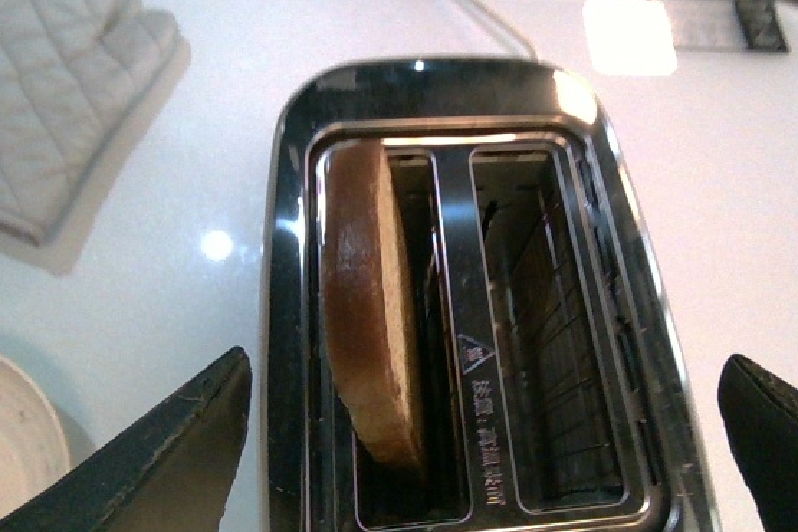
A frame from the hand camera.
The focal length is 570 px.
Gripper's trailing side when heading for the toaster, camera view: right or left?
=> left
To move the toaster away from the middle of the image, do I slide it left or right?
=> right
